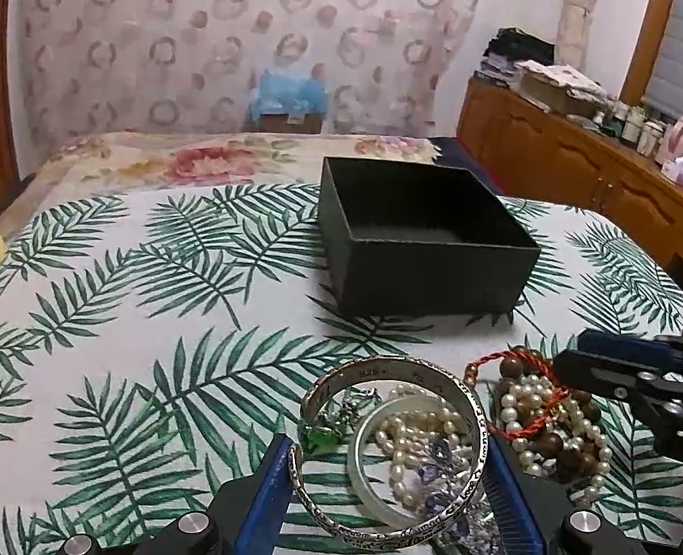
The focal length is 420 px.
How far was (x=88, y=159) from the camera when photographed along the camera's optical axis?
1.08 meters

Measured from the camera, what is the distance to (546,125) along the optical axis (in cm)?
160.2

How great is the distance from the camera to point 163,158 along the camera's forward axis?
1.17m

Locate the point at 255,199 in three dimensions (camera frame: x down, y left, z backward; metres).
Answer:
(-0.072, 0.079, -0.371)

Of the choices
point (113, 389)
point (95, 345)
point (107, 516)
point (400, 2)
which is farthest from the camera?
point (400, 2)

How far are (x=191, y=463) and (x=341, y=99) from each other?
84.83 inches

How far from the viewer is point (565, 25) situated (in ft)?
5.51

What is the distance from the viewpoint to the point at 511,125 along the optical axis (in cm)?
184.1

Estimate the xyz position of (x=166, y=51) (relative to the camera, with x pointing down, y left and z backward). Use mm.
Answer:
(-1117, 868, -1680)

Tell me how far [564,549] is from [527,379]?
159 millimetres

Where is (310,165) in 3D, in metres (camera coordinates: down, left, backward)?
(-0.335, 0.096, -1.213)

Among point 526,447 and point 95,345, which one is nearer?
point 526,447

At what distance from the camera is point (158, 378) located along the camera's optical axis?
0.20 meters

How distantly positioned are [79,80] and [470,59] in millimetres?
2075

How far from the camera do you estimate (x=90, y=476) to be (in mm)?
153

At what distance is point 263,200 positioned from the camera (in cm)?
37.1

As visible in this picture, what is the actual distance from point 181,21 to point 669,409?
2.18m

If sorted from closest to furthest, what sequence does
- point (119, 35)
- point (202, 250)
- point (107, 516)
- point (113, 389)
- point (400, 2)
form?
point (107, 516), point (113, 389), point (202, 250), point (119, 35), point (400, 2)

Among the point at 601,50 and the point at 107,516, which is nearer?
the point at 107,516

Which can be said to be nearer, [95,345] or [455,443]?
[455,443]

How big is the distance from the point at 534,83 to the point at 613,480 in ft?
6.38

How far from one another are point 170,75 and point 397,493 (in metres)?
2.13

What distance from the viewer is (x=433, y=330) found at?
0.26m
